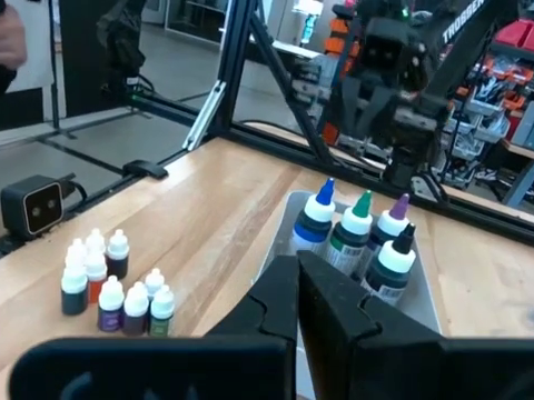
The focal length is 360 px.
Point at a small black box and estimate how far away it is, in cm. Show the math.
Position in the image: (36, 205)
Opposite edges: (28, 178), (35, 237)
Size in pixels = √((35 - 28)² + (237 - 178)²) = 59 px
True size ≈ 5.6 cm
Distance = focal length · true size / size in pixels = 360 · 5.6 / 59 = 34.2 cm
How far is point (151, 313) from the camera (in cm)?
27.5
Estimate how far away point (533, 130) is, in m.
1.910
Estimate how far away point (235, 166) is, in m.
0.622
